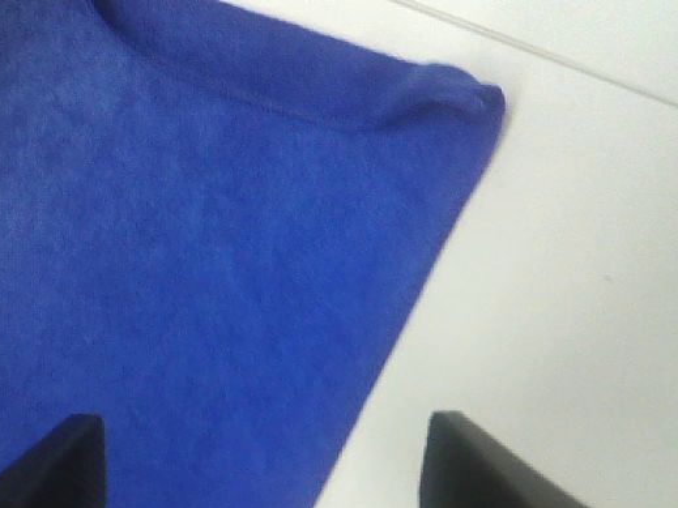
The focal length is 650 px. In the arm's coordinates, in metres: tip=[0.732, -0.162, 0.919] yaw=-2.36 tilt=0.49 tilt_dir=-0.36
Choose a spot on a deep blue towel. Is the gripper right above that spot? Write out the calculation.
Deep blue towel: at (163, 216)
Going straight down, the gripper lands at: (340, 390)
Error right in the picture ≈ -0.086 m
Error up in the picture ≈ 0.084 m
Picture right, in the arm's axes = (cos(yaw), sin(yaw)) = (cos(-2.36), sin(-2.36)) = (-0.710, -0.704)
Picture up, in the arm's axes = (-sin(yaw), cos(yaw)) = (0.704, -0.710)
Move = error right × picture right + error up × picture up = -0.086 × (-0.710, -0.704) + 0.084 × (0.704, -0.710) = (0.120, 0.001) m
New position = tip + move = (0.732, -0.162) + (0.120, 0.001) = (0.852, -0.161) m
Distance to move = √(0.120² + 0.001²) = 0.120 m
Lined up (within 0.02 m)? 0.120 ≥ 0.02, so no
